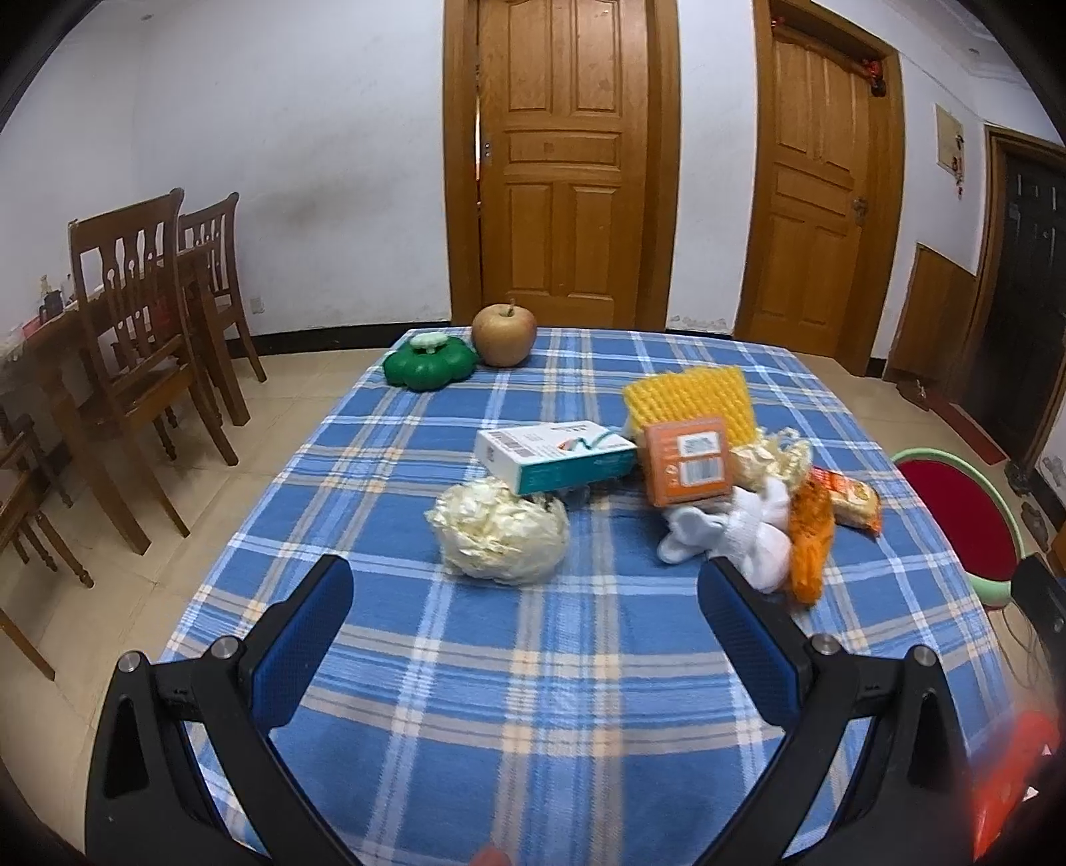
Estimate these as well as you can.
If a hand at the photo's centre retreats from the white crumpled tissue, does it go right or left?
left
If the arm swaps the places of the white crumpled tissue and the apple, which way does the white crumpled tissue travel in the image, left or right?
left
Under the convention that brightness falls off with distance from the lens in a depth image, which object shows up more brightly, the crumpled pale wrapper ball or the apple?
the crumpled pale wrapper ball
Towing the white crumpled tissue and the apple away from the lens together, is the white crumpled tissue the trailing one?
yes
